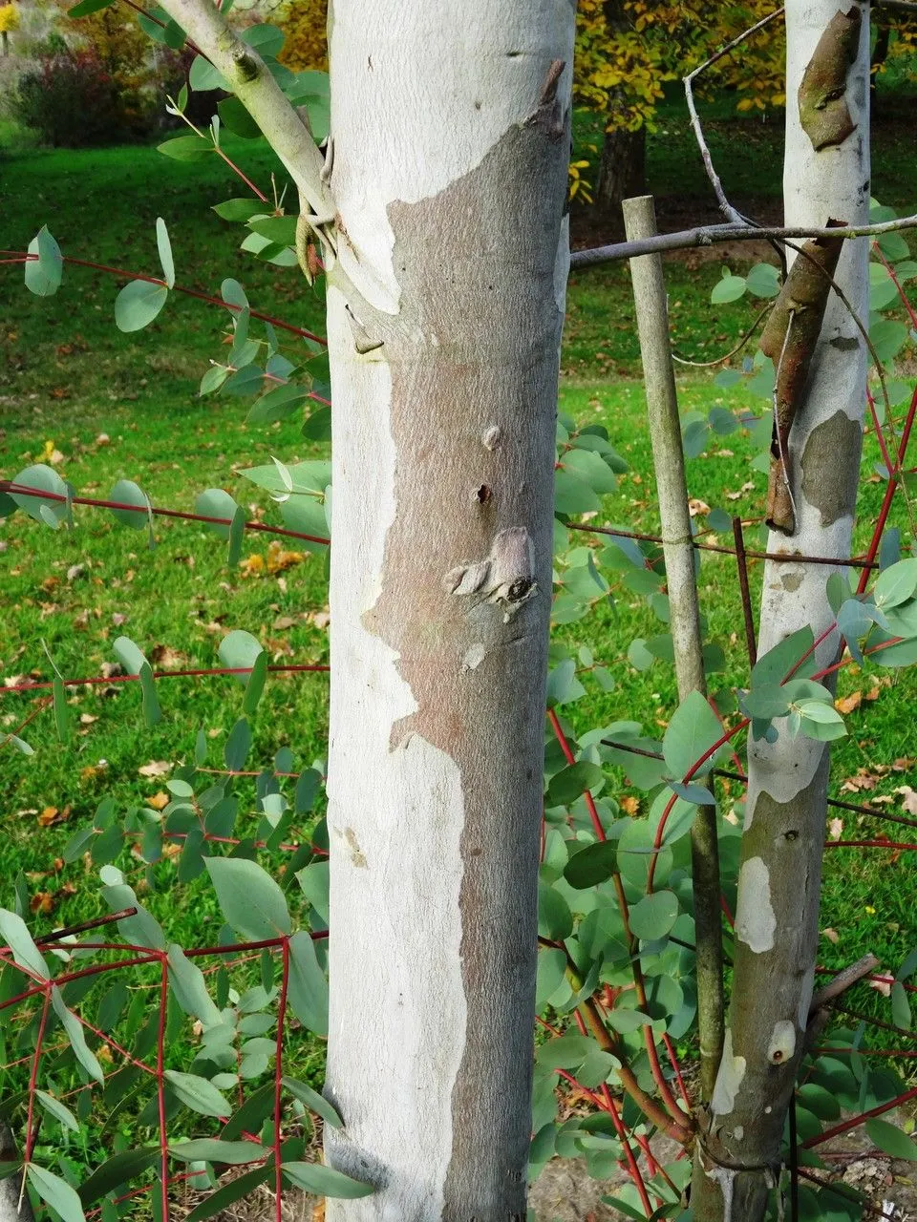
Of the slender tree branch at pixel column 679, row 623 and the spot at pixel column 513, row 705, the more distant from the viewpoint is the slender tree branch at pixel column 679, row 623.
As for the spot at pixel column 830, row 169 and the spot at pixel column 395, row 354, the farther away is the spot at pixel column 830, row 169.
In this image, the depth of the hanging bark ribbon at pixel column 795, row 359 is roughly 1179 millimeters.
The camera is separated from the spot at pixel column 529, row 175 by 860 millimeters.
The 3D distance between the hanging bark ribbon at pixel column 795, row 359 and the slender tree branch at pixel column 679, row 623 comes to 222 millimeters.
